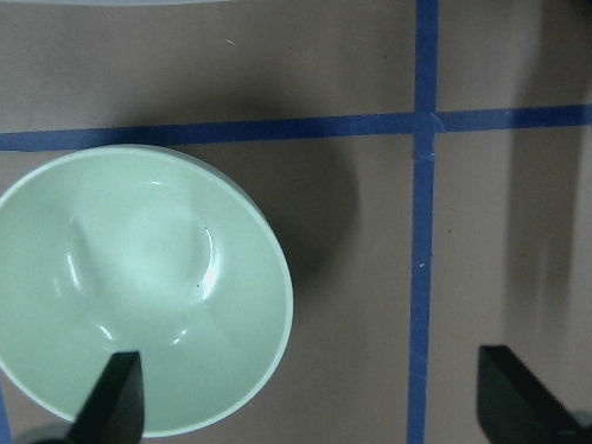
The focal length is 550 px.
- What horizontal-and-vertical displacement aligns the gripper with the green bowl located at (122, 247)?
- Left 8.5 centimeters, then up 0.1 centimeters
